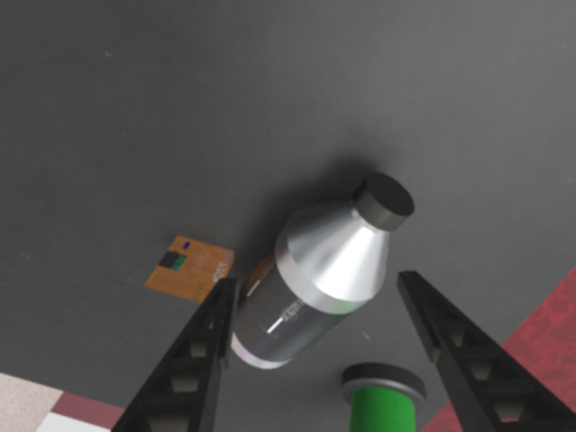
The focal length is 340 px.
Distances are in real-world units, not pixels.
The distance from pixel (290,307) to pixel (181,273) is 105 mm.
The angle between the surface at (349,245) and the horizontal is 35°.
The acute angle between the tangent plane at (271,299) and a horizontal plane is 37°.
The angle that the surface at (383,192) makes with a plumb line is 0°.
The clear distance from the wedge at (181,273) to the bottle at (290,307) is 15 mm.
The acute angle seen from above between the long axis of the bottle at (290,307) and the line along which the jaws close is 63°.
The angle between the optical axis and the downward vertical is 43°.
